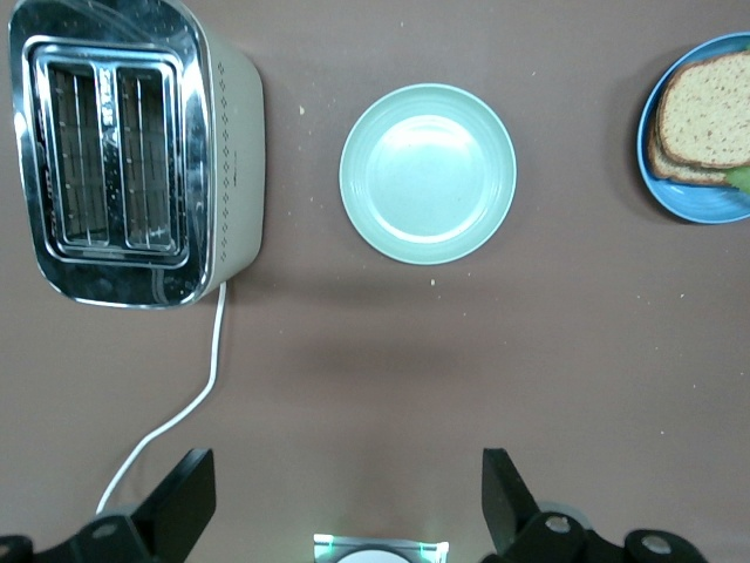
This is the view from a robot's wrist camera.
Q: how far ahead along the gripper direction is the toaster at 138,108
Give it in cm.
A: Roughly 22.3 centimeters ahead of the tips.
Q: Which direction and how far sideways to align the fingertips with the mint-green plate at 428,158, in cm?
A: Should be 6.7 centimeters right.
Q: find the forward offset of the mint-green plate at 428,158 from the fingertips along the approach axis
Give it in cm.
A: 37.5 centimeters ahead.
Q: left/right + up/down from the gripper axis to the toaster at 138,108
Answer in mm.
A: Shift 187 millimeters left and 190 millimeters up.
